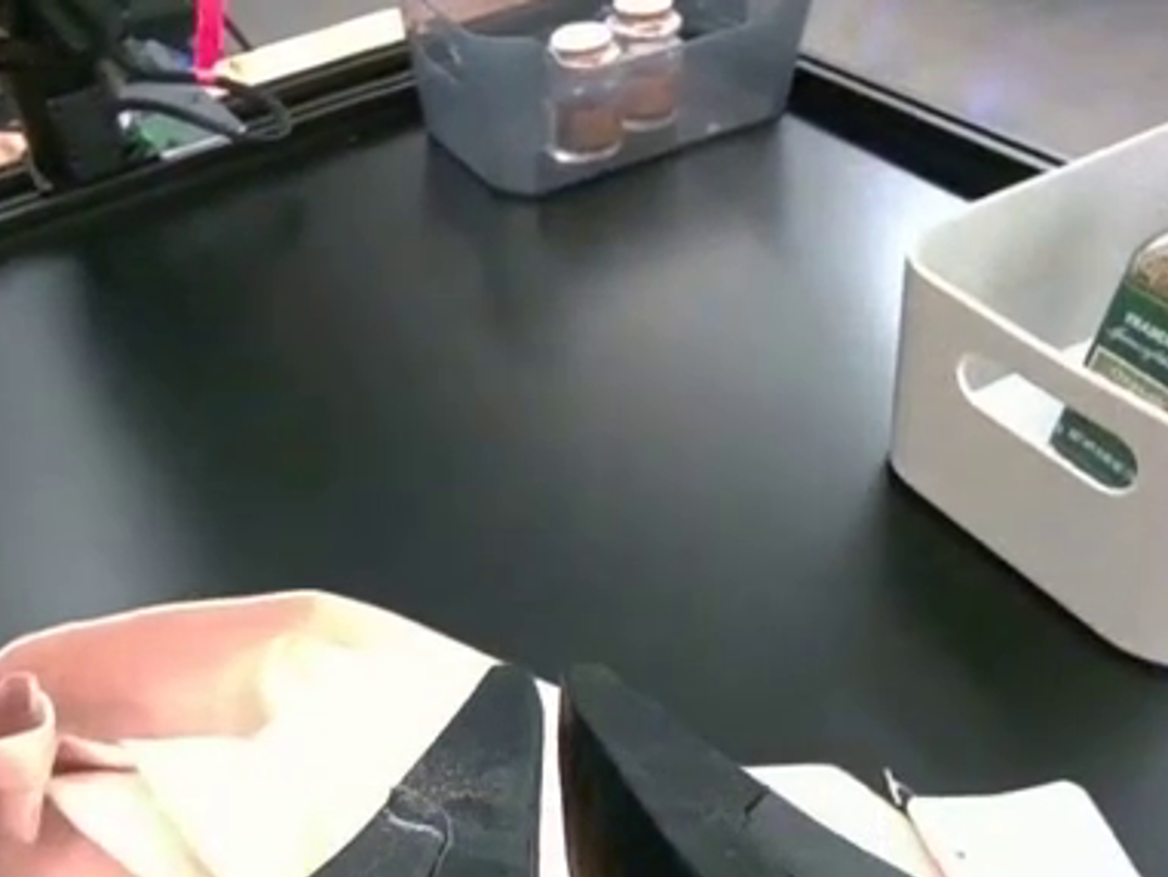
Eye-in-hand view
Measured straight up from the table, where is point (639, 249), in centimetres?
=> Its height is 0.0 centimetres.
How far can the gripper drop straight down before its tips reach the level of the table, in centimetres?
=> The tips are 15.5 centimetres up.
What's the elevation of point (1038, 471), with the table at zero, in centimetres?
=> It's 4.4 centimetres up.
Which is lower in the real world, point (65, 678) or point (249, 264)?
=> Point (249, 264) is lower.
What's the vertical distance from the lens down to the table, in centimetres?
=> The camera is at 24.7 centimetres.
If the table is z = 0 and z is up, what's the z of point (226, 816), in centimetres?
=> It's 3.2 centimetres up.
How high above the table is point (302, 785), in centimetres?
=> It's 3.5 centimetres up.
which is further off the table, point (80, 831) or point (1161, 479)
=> It's point (1161, 479).
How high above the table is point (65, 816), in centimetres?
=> Its height is 2.9 centimetres.
